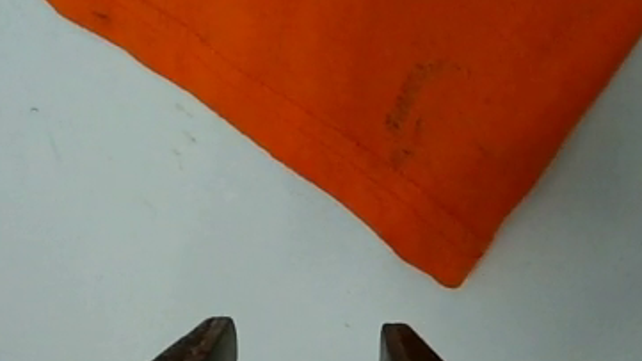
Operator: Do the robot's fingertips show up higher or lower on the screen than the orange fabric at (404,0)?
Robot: lower
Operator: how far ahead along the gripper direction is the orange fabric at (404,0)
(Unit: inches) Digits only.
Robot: 2.9
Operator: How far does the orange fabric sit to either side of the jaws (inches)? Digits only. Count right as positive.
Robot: +0.9
